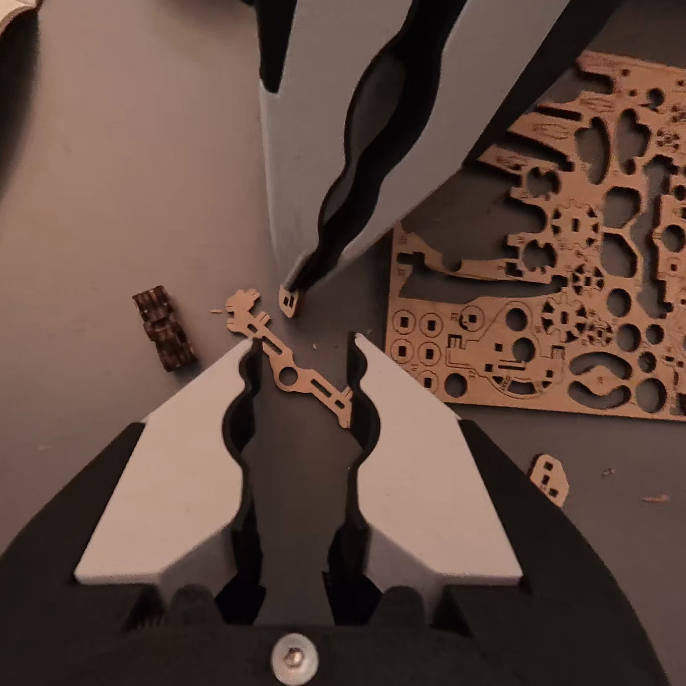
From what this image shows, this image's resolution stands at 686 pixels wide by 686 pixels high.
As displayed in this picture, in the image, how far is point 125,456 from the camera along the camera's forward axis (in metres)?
0.079

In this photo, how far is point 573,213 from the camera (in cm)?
19.9

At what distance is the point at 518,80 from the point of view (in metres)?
0.115

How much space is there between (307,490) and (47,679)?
4.75 inches

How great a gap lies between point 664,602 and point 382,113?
0.796ft

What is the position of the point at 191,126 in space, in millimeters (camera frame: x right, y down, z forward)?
(-63, -87, 168)

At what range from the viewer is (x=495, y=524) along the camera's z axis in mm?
71

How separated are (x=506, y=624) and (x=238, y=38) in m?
0.214

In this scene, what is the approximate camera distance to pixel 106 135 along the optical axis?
16.0cm

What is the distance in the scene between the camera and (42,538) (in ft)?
0.202

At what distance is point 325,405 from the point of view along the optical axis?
0.168 metres

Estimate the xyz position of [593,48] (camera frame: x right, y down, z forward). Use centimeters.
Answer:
(11.5, -13.5, 21.5)

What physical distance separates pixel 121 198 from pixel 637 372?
0.235m

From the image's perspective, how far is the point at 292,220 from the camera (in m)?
0.124

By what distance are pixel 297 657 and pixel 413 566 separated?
2.3 centimetres

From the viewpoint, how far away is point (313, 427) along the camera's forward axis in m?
0.166

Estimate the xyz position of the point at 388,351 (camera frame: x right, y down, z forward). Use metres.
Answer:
(0.017, 0.005, 0.171)
